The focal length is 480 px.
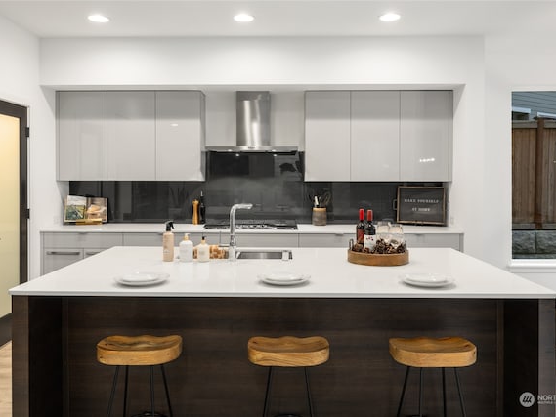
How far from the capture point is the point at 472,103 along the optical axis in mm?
4495

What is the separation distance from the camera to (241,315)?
2481mm

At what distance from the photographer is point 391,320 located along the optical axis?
2.47 m

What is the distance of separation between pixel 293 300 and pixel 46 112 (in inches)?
138

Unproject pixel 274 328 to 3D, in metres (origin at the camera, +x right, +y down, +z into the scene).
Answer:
(-0.02, 0.62, 2.48)

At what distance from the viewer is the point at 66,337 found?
252cm

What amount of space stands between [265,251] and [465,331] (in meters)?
1.31

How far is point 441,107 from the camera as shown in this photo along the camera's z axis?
4769 millimetres

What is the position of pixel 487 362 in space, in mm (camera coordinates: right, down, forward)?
(1080, 798, 2491)

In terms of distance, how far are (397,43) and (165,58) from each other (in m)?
2.18

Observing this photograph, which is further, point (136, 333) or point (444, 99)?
point (444, 99)

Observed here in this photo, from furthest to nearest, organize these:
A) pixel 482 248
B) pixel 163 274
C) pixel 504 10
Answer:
pixel 482 248, pixel 504 10, pixel 163 274

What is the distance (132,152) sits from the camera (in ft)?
15.9

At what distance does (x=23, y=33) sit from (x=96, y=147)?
46.6 inches

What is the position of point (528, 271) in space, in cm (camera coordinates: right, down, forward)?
(268, 67, 516)

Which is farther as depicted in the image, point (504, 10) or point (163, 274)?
point (504, 10)

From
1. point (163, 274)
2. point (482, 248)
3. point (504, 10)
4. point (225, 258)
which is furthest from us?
point (482, 248)

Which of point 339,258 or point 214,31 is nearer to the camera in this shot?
point 339,258

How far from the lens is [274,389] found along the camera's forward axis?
8.22 feet

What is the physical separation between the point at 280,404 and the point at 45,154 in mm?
3501

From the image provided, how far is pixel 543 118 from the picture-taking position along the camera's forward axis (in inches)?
208

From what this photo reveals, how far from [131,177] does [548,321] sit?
3918 millimetres

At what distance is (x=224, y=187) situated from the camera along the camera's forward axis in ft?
17.3
